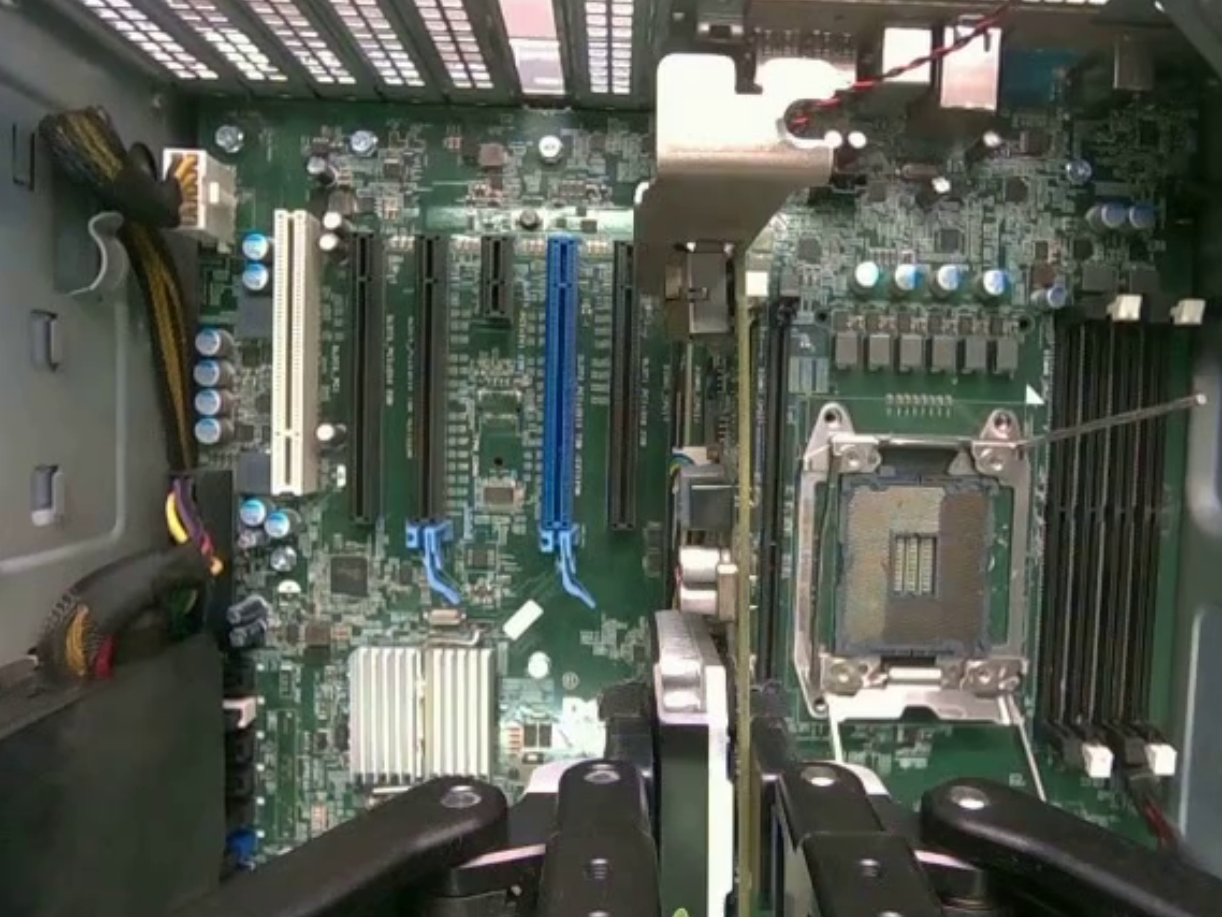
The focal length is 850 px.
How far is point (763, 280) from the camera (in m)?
0.25
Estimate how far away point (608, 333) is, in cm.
26.9
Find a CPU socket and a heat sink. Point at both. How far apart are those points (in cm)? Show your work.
CPU socket: pixel (907, 550), depth ≈ 27.5 cm
Heat sink: pixel (411, 705), depth ≈ 26.6 cm
Difference in the image plane ≈ 16.6 cm
Depth difference = 27.5 - 26.6 = 0.9 cm
Distance = √(difference in the image plane² + depth difference²) = √(16.6² + 0.9²) = 16.6 cm
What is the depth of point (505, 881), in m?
0.10
